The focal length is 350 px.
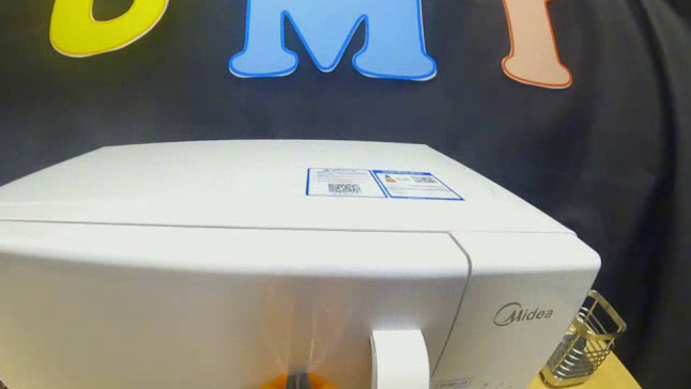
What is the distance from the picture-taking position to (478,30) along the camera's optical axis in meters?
0.533

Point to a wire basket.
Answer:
(583,340)

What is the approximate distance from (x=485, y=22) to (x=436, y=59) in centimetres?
14.0

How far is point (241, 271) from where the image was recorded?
10.8 cm

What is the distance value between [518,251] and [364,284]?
64 millimetres

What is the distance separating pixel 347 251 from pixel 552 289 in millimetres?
89

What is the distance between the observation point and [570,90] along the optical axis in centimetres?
55.8

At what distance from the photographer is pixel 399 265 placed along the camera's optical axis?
11.4cm

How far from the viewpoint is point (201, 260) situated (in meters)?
0.107

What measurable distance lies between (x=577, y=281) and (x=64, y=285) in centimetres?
21.6

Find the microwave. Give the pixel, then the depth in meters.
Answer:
(249, 291), 0.110 meters

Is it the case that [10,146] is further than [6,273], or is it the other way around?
[10,146]

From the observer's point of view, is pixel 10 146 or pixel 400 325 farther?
pixel 10 146

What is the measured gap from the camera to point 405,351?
4.52 inches

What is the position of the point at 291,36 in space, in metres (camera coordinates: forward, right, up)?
(0.521, -0.079, 0.302)

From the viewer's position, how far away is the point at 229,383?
0.418 feet

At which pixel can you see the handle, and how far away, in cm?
(401, 378), 10.8 cm

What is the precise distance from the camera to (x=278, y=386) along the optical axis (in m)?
0.117

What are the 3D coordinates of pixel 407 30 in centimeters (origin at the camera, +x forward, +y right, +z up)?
(53.0, 11.1, 32.2)
